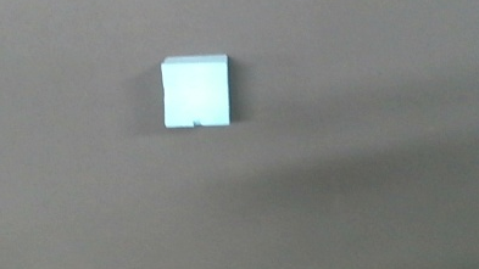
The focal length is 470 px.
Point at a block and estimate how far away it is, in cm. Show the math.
Location: (195, 82)
Opposite edges: (164, 92), (228, 89)
Apparent size = √((228 - 164)² + (92 - 89)²) = 64 px
Real size ≈ 5.8 cm
Distance from the camera = focal length · real size / apparent size = 470 · 5.8 / 64 = 42.6 cm
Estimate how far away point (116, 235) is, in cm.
53.8
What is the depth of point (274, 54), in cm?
48.7
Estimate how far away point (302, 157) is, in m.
0.51
